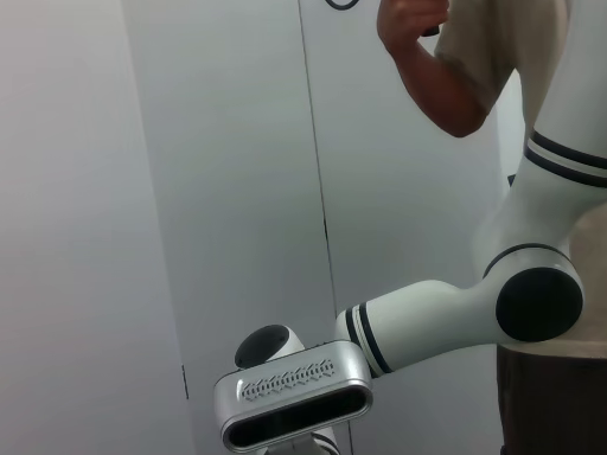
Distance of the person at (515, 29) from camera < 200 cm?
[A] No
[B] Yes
[B]
